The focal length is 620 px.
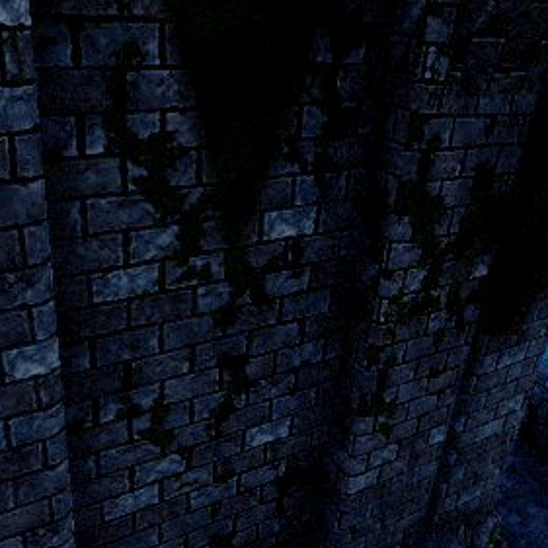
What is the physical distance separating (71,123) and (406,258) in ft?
6.76

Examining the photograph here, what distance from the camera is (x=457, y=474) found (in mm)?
5297

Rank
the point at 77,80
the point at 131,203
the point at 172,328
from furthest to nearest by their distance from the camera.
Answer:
the point at 172,328 > the point at 131,203 > the point at 77,80

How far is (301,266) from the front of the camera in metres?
3.74

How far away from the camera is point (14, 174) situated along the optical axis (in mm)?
2376

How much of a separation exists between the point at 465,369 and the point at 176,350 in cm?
241

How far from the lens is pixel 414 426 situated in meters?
4.62

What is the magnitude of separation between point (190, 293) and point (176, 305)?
97 mm

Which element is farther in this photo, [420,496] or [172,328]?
[420,496]

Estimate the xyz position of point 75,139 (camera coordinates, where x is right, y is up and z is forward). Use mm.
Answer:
(-875, 591, 2723)

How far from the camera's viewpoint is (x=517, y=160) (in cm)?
388

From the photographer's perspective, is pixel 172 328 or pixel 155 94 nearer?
pixel 155 94

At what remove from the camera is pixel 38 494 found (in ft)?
10.2

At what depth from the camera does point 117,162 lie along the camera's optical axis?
2.87 metres

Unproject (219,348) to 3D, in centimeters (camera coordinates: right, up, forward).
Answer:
(-33, -44, 370)

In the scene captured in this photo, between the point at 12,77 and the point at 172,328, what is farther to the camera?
the point at 172,328

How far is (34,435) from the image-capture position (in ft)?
9.69

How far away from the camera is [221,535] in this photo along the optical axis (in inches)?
177

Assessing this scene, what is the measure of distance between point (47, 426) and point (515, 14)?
3089mm

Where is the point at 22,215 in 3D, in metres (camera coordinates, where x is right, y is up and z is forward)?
(-1.00, 0.23, 2.46)

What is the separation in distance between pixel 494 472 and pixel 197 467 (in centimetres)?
298

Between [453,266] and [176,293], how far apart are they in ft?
5.92

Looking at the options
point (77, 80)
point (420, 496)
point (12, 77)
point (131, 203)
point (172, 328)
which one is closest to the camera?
point (12, 77)
